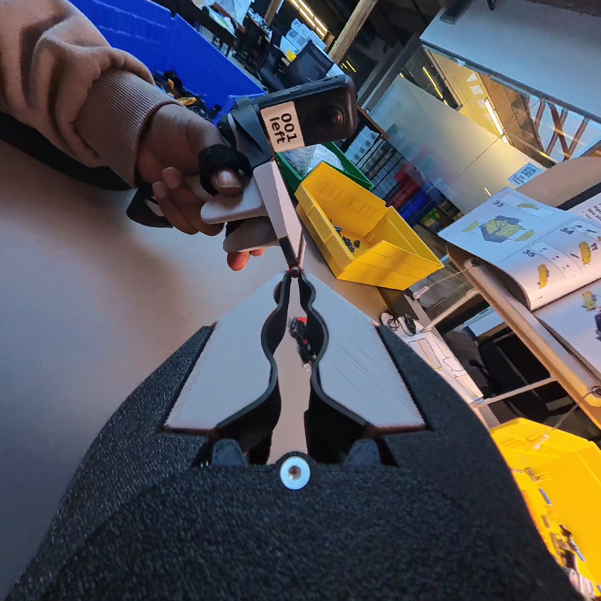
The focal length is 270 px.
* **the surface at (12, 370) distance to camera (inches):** 5.6
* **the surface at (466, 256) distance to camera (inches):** 15.8
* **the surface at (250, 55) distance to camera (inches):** 193.6
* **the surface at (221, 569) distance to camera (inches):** 1.6
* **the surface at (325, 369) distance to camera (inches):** 3.1
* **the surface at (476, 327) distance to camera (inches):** 138.3
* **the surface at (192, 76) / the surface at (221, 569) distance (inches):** 30.5
